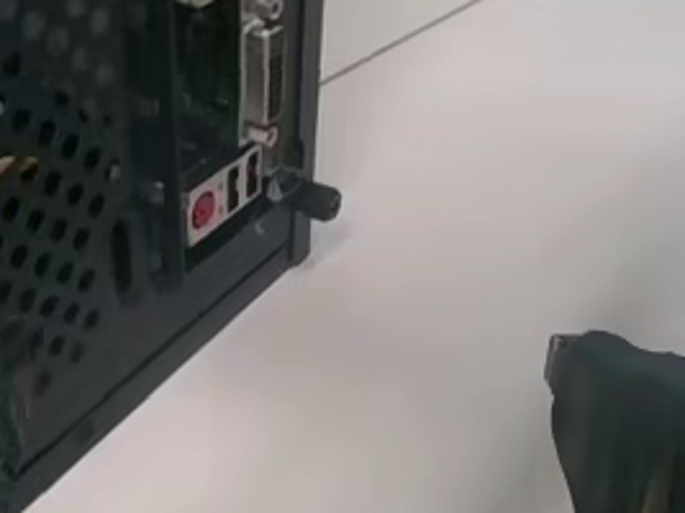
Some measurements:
Between the point at [627, 391] and the point at [124, 260], the one that lies farther from the camera is the point at [124, 260].
In the real scene, the point at [37, 283] and the point at [11, 362] are separated by 0.7in, point to point.
The actual distance between the point at [370, 55] and the point at [124, 260] is close to 7.6in.
The segment joining the point at [193, 357] and the point at [298, 278] has a length of 1.7in.
Depth comparison of the point at [11, 362] and the point at [298, 278]: the farther is the point at [298, 278].
Seen from the camera, of the point at [193, 357] and the point at [370, 55] the further one is the point at [370, 55].
